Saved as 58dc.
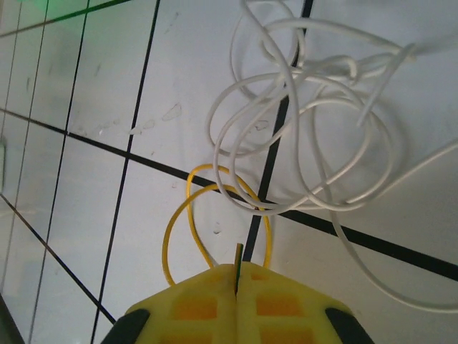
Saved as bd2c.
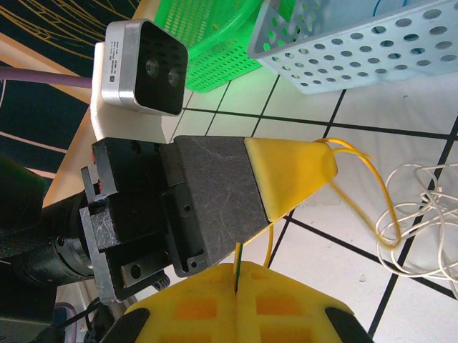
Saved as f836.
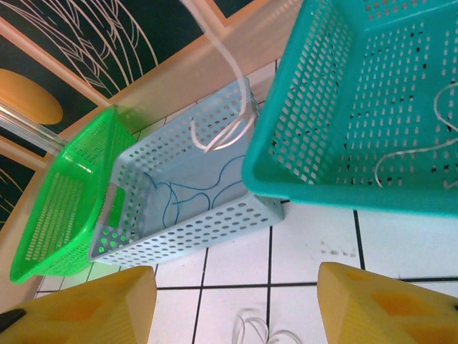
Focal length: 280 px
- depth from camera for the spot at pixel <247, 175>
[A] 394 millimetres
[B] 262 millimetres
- [B] 262 millimetres
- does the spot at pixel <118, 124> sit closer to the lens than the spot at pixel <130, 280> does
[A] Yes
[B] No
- [B] No
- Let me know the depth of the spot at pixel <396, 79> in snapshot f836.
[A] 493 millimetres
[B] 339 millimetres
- [B] 339 millimetres
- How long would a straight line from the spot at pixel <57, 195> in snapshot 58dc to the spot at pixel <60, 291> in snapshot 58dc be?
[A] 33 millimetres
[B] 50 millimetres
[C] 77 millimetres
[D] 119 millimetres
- [C] 77 millimetres
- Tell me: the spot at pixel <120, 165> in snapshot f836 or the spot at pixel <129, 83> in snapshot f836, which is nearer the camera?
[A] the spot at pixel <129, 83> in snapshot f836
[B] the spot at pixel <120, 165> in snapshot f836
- [B] the spot at pixel <120, 165> in snapshot f836
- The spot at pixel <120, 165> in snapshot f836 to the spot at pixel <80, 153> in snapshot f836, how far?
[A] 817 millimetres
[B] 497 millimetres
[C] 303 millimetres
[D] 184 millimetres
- [C] 303 millimetres
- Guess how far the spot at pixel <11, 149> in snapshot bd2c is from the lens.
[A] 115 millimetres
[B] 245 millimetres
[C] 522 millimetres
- [C] 522 millimetres
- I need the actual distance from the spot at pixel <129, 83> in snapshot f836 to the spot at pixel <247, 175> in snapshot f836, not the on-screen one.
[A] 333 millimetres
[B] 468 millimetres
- [B] 468 millimetres
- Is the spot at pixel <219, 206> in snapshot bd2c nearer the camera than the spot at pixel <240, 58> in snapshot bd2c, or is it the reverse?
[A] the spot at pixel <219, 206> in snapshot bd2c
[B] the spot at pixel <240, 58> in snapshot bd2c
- [A] the spot at pixel <219, 206> in snapshot bd2c
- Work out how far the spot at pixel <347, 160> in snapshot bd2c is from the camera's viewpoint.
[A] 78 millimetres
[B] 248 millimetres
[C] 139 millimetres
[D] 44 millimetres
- [B] 248 millimetres
